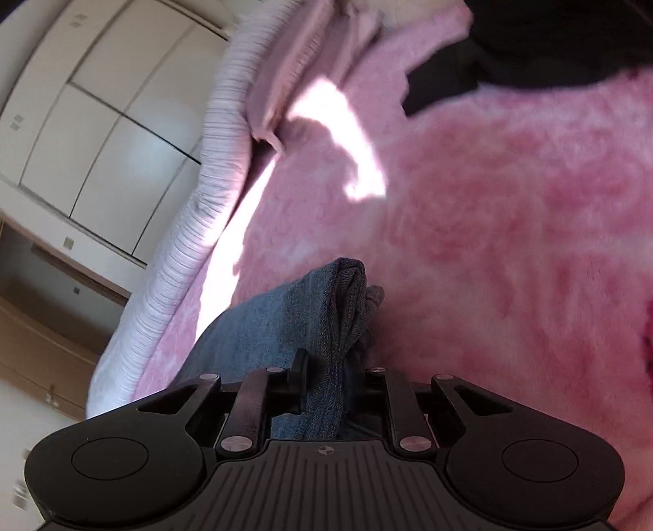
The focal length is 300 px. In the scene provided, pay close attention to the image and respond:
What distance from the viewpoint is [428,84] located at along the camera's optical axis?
11.32 inches

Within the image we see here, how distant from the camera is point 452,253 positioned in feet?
0.609

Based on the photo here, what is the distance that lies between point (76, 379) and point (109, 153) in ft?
5.590

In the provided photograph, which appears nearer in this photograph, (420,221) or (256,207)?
(420,221)

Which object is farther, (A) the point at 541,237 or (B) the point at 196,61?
(B) the point at 196,61

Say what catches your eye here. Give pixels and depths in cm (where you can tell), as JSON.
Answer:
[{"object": "jeans", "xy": [265, 326]}, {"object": "bed headboard", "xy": [203, 204], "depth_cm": 69.5}]

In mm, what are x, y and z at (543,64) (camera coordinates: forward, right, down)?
(152, 175, -177)

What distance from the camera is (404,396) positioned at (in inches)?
3.11

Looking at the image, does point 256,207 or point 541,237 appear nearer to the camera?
point 541,237

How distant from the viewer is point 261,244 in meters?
0.491

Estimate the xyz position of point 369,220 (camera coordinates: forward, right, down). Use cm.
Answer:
(28.6, 4.0, -5.9)

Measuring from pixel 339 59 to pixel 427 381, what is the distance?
687 mm

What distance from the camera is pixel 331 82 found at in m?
0.570

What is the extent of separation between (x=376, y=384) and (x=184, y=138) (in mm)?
2124

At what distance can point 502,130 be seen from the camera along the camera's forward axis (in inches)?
7.37

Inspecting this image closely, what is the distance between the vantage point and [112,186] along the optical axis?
5.422 ft

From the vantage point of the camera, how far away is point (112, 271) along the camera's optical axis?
1864 millimetres

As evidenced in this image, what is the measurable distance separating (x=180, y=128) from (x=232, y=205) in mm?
1464
